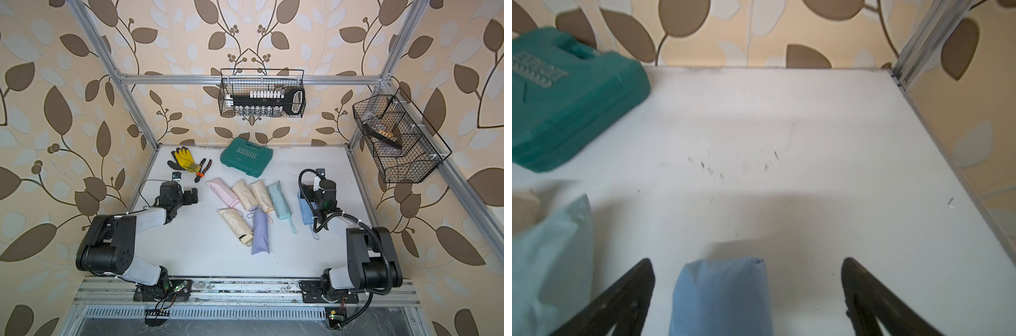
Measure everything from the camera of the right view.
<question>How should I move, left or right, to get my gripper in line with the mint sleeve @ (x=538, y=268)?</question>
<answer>left</answer>
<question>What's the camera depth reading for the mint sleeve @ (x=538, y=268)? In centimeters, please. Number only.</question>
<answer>12.7</answer>
